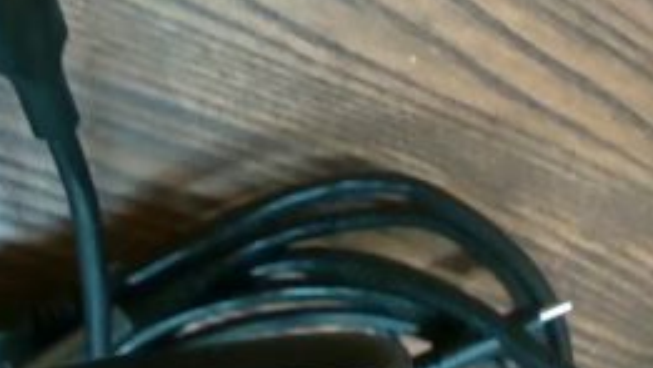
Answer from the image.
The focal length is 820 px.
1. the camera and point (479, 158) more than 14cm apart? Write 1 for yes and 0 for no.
1
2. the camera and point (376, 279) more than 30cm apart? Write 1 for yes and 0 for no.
0
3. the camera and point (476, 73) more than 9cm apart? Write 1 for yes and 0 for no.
1
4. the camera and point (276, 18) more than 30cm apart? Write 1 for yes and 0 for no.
0
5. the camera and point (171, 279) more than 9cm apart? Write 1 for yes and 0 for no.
1
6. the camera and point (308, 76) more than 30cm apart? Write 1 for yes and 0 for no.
0
